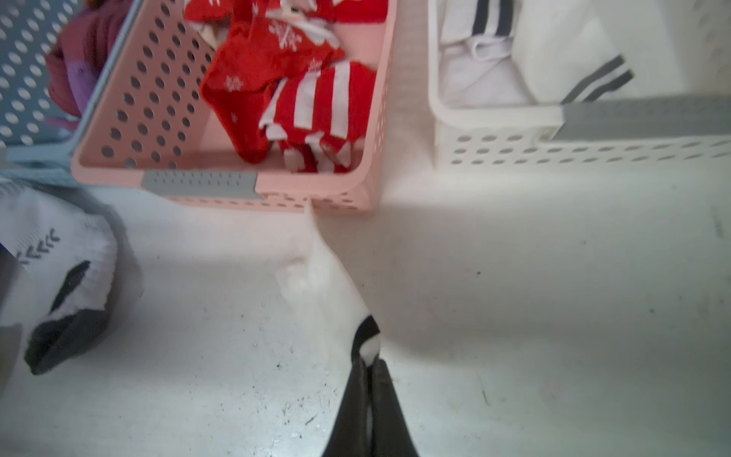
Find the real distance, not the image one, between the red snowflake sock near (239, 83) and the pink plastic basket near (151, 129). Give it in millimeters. Roughly 84mm.
